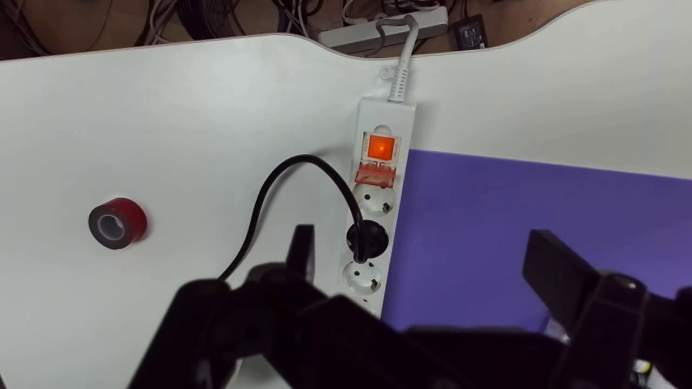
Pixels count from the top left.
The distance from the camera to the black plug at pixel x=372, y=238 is 37.0 cm.
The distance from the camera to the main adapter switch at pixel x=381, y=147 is 34.4 cm.
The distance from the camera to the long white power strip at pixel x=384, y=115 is 33.2 cm.
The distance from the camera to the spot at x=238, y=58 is 37.2 cm.
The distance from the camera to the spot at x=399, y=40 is 97.2 cm.
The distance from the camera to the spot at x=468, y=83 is 35.5 cm.
